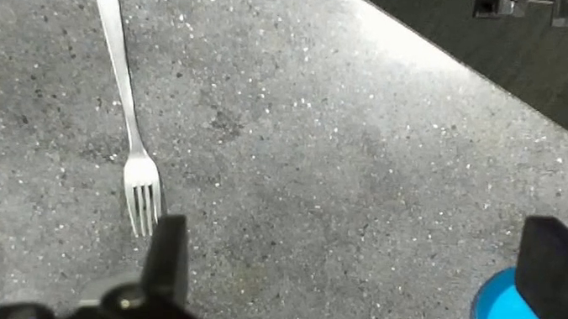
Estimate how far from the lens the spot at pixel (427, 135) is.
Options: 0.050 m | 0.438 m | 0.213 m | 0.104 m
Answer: 0.438 m
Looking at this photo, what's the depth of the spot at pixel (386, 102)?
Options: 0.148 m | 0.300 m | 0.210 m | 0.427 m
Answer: 0.427 m
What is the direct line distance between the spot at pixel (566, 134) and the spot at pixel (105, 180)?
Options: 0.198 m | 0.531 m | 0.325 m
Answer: 0.325 m
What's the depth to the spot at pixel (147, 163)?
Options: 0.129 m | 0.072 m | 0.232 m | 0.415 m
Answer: 0.415 m
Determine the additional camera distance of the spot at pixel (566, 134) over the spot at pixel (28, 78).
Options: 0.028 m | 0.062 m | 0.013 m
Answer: 0.062 m
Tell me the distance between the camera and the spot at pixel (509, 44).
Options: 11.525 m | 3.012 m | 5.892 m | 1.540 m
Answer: 1.540 m
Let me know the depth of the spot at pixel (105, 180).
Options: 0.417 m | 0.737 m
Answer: 0.417 m
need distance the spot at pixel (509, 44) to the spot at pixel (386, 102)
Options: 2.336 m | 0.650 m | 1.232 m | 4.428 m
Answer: 1.232 m
